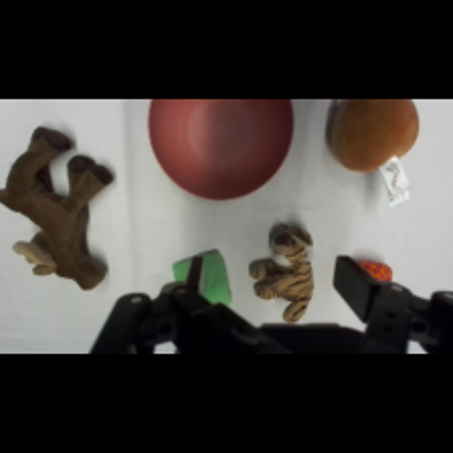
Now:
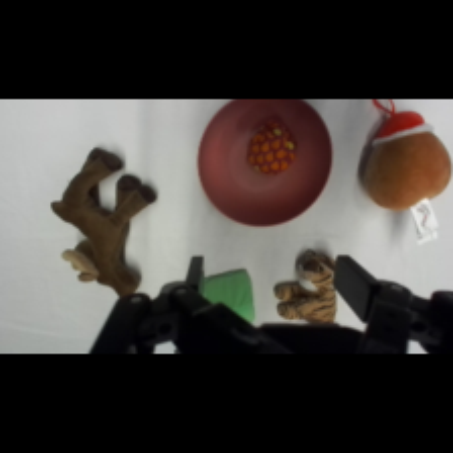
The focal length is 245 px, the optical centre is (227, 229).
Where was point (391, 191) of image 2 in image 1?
[358, 150]
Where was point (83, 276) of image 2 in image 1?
[39, 269]
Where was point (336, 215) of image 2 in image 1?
[307, 184]
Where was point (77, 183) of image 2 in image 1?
[21, 166]
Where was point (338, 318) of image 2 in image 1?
[316, 294]
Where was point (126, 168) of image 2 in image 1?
[77, 148]
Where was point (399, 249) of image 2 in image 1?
[374, 216]
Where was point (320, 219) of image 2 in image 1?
[290, 190]
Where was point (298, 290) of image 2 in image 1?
[273, 267]
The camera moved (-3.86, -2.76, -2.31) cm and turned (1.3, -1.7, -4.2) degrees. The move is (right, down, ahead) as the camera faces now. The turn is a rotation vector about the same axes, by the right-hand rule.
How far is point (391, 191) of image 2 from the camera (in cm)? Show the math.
Same point in image 1: (358, 150)
Lens distortion: small
With the camera's turn undone = (358, 150) rotated by (-1.3, 1.7, 4.2) degrees = (372, 165)
Disparity in y = 165 - 191 = -26 px
Pixels from centre = 165 - 229 = -64 px
Depth = (focal length · move down - pixels from centre · move ahead) / disparity = (245 · (-2.76) - (-64) · (-2.31)) / (-26) = (-676.2 - 147.84) / (-26) = -824.04 / (-26) = 31.7 cm
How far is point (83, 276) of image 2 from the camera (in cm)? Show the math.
Same point in image 1: (39, 269)
Lens distortion: small
With the camera's turn undone = (39, 269) rotated by (-1.3, 1.7, 4.2) degrees = (47, 260)
Disparity in x = 47 - 83 = -36 px
Pixels from centre = 47 - 227 = -180 px
Depth = (focal length · move right - pixels from centre · move ahead) / disparity = (245 · (-3.86) - (-180) · (-2.31)) / (-36) = (-945.7 - 415.8) / (-36) = -1361.5 / (-36) = 37.8 cm
